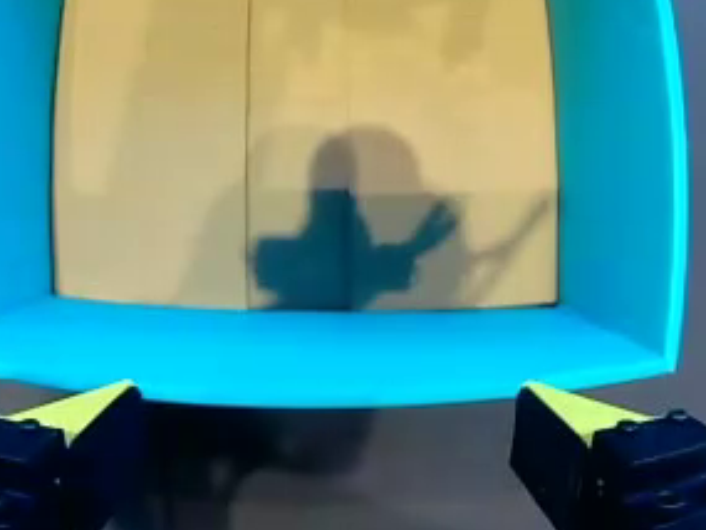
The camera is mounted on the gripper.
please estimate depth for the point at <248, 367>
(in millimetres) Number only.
237
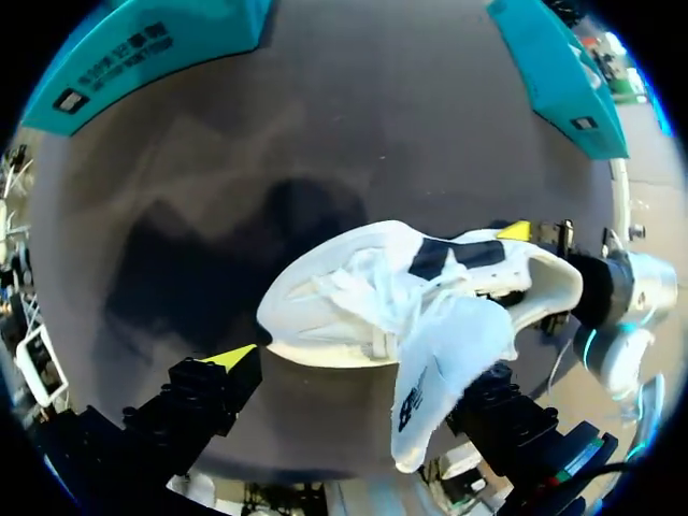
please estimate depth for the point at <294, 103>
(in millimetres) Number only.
170
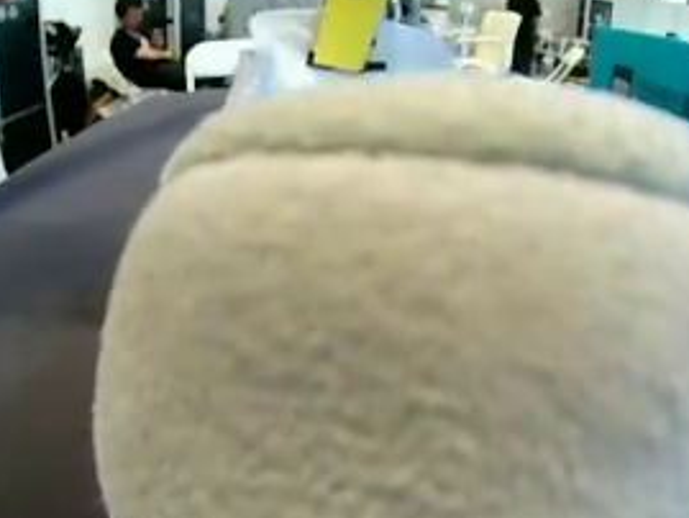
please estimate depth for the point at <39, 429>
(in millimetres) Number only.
169
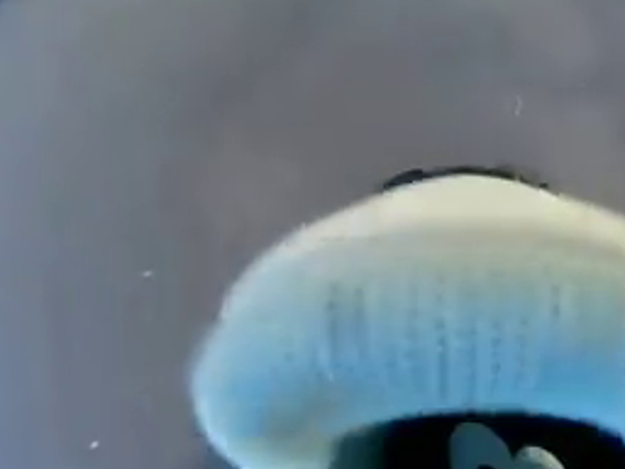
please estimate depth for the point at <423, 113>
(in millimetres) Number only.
160
